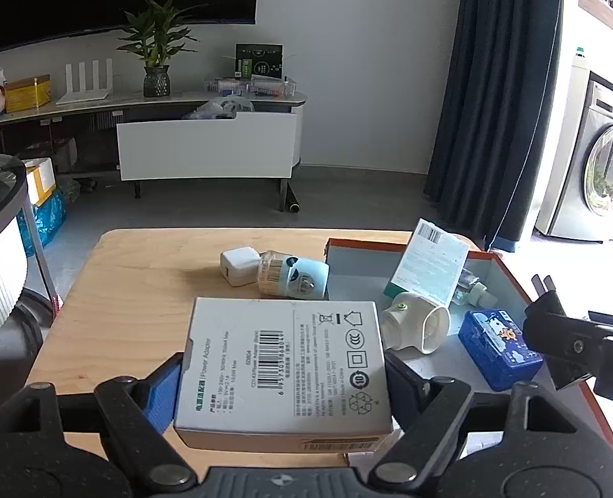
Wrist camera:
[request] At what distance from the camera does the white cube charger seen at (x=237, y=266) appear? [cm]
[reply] 39.8
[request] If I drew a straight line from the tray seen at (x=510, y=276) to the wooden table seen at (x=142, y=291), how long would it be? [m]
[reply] 0.414
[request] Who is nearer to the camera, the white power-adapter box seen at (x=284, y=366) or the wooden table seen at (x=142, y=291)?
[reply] white power-adapter box
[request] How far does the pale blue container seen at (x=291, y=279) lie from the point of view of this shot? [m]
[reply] 0.376
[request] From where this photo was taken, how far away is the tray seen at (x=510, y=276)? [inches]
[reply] 15.9
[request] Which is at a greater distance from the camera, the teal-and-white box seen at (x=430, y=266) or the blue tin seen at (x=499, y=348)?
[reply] teal-and-white box
